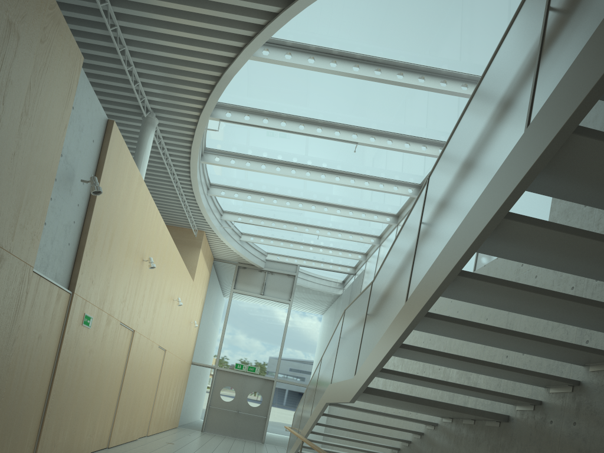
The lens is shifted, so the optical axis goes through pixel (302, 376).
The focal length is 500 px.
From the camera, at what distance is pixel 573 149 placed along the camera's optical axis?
6.68ft

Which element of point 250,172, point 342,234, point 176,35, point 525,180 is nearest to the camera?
point 525,180

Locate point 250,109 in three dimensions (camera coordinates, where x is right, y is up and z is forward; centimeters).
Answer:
(-84, 434, 814)

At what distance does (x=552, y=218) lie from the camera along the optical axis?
485 cm

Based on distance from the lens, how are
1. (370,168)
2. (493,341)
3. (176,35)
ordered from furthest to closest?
(370,168) > (176,35) > (493,341)

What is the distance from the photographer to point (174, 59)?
643cm

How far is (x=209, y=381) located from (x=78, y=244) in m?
10.8

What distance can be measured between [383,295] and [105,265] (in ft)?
12.8

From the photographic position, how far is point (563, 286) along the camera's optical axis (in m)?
4.45

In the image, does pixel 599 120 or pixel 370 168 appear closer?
pixel 599 120

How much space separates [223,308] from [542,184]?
579 inches

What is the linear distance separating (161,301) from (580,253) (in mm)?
8647

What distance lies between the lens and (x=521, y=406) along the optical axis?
15.5 ft

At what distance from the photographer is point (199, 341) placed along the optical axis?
16.4m

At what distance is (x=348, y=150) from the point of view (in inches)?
358

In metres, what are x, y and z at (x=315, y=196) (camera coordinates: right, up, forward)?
(0.32, 4.10, 11.40)

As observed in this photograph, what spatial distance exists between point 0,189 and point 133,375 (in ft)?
17.8

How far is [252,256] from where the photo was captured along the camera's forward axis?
1596 cm

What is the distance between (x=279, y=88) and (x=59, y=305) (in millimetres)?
4706

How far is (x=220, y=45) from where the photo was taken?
6054mm

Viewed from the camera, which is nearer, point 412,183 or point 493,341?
point 493,341

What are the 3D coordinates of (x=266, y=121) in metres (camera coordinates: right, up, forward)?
(-0.60, 4.31, 8.45)

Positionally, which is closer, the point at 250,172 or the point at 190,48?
the point at 190,48
